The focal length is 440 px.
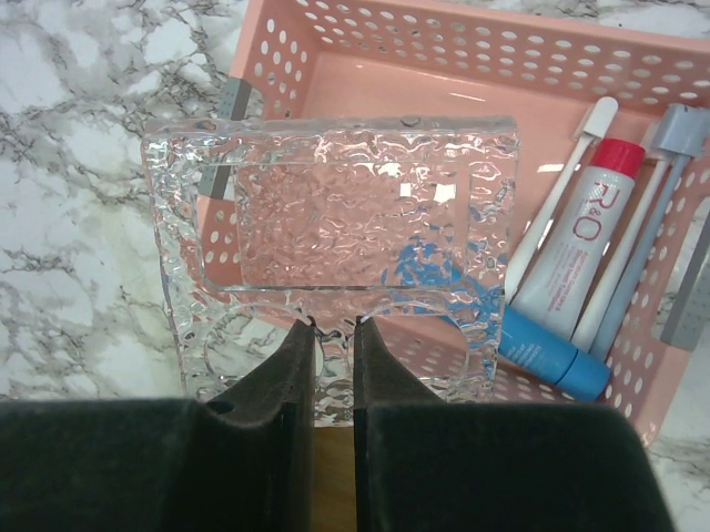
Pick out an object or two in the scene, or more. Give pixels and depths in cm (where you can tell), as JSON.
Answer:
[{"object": "pink basket", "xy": [466, 44], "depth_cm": 26.9}, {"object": "white toothbrush", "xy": [555, 200], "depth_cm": 29.1}, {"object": "blue tube", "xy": [549, 355], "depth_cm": 26.8}, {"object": "clear textured plastic box", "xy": [333, 211]}, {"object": "white toothpaste", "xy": [582, 238], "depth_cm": 27.2}]

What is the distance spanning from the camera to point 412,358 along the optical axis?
27.5cm

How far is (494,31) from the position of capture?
244 mm

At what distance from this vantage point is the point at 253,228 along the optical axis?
12.7 centimetres

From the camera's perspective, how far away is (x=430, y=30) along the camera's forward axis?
0.870 ft

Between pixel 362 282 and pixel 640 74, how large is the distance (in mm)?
222

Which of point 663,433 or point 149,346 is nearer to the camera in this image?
point 663,433

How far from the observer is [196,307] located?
0.425 ft

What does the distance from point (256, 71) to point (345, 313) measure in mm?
226

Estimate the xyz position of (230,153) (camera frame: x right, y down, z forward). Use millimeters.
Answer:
(-34, -31, 116)

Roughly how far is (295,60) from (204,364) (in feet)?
0.859

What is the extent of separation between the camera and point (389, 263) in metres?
0.128

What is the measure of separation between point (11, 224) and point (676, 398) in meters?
0.624

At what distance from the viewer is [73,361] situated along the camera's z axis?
0.441m

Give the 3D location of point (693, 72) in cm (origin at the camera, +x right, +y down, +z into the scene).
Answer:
(17.4, -10.2, 22.3)

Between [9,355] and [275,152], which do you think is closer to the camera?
[275,152]

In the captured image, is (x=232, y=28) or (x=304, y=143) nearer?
(x=304, y=143)

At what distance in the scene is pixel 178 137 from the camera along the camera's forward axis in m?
0.114
